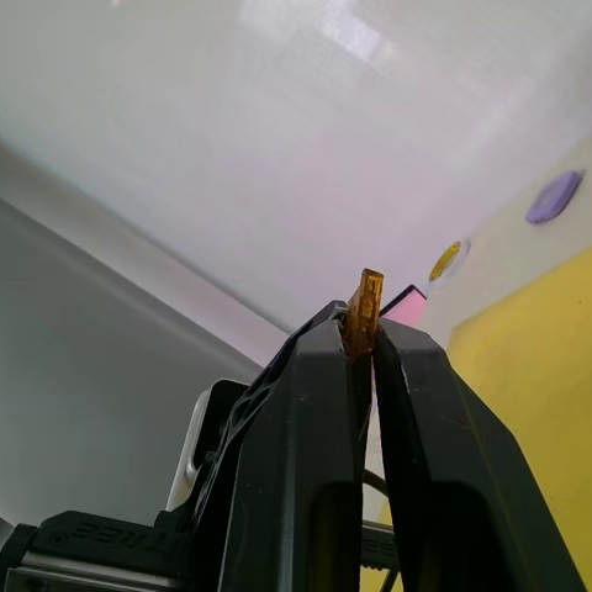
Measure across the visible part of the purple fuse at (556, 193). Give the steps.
Real span ≈ 7.0 cm
Edges: (536, 224), (571, 171)
Span in the image = sqrt((571 - 536)^2 + (224 - 171)^2) = 64 px
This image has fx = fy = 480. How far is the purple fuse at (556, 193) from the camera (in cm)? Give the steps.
Distance = focal length * real span / span in the image = 480 * 7.0 / 64 = 52.5 cm
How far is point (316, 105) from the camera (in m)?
0.787
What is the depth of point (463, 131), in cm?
72.3
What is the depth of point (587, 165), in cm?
54.1
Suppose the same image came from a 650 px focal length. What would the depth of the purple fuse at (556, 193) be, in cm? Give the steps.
Distance = focal length * real span / span in the image = 650 * 7.0 / 64 = 71.1 cm
